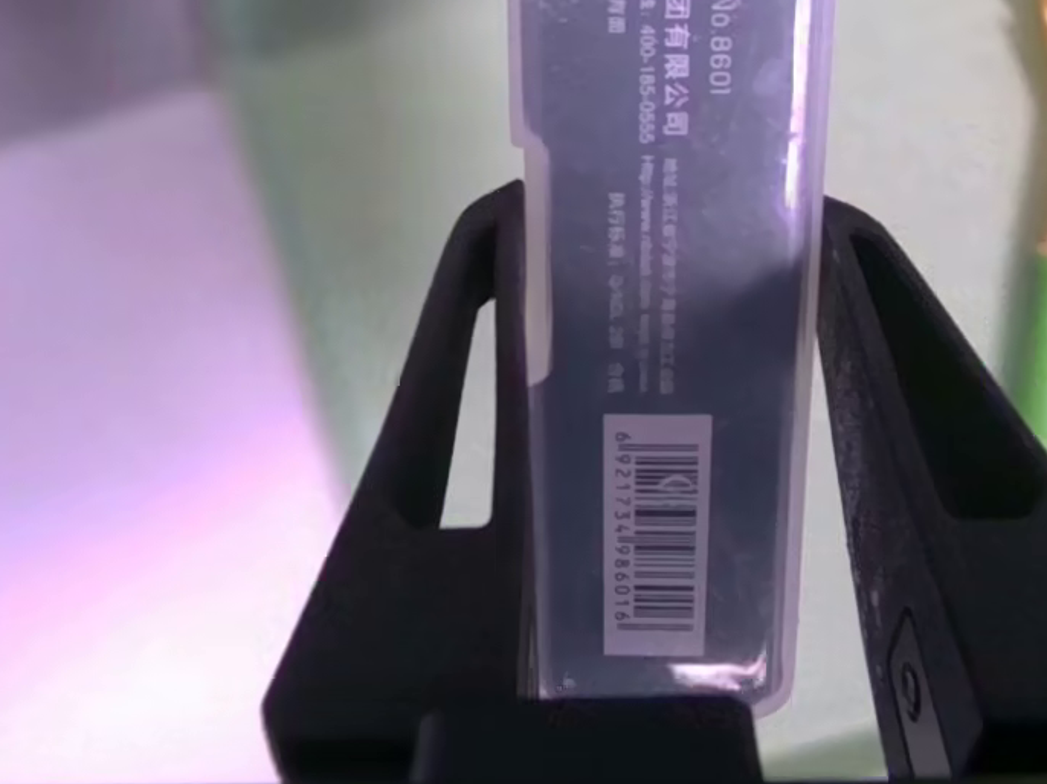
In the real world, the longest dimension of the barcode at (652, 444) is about 4cm.
